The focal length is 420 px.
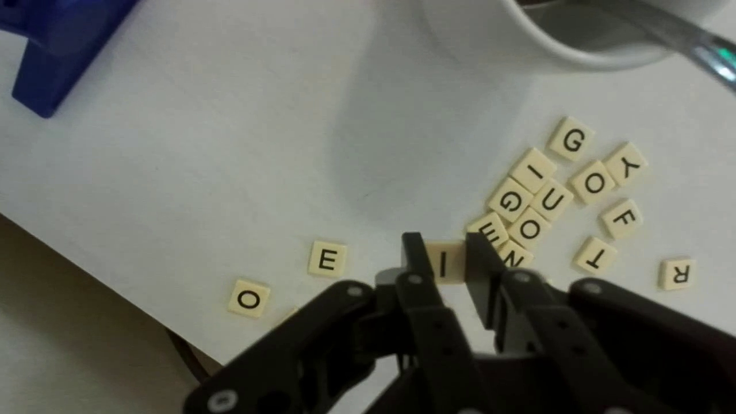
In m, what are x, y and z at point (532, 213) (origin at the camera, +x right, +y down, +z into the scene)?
(0.087, 0.002, 0.228)

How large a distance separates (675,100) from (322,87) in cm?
18.6

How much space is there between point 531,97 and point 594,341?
152 millimetres

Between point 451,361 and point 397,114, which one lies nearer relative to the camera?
point 451,361

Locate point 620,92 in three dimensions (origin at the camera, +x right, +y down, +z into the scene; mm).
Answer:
(130, -61, 219)

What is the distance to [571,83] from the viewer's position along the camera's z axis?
0.703 feet

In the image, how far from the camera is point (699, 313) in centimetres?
26.3

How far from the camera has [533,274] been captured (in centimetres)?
13.2

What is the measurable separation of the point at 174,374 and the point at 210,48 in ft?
0.613

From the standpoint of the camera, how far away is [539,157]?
22.0 centimetres

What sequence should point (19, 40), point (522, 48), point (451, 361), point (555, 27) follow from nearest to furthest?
point (451, 361), point (522, 48), point (555, 27), point (19, 40)

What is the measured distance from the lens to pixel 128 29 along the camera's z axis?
0.625ft

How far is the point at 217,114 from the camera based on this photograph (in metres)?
0.204

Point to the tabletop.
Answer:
(230,144)

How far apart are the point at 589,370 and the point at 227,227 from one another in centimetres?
18.1

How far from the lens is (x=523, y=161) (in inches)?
8.64

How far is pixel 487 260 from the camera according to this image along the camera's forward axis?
0.470 feet

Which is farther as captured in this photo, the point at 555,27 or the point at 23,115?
the point at 23,115
